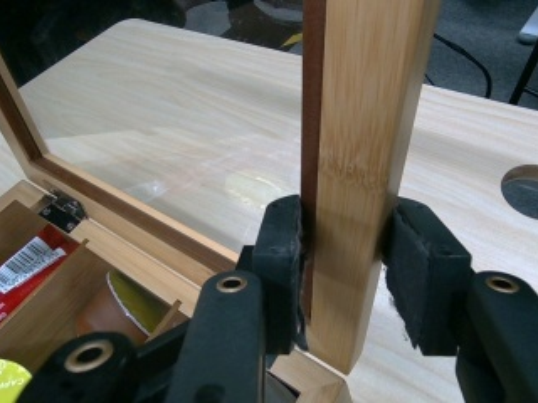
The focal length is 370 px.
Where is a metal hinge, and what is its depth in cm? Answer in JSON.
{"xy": [64, 210], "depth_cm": 20.7}
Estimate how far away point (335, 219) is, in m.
0.085
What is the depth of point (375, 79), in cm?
6.2
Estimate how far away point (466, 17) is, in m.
1.486
